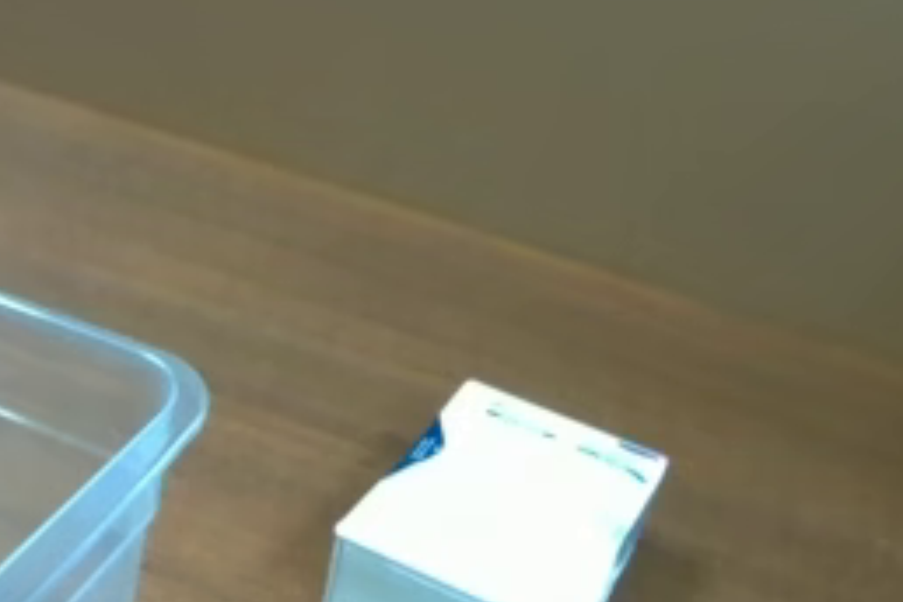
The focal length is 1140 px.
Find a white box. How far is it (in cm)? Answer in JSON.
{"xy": [484, 540], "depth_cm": 34.6}
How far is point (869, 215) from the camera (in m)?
0.588
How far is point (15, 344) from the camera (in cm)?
28.0
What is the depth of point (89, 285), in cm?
49.0
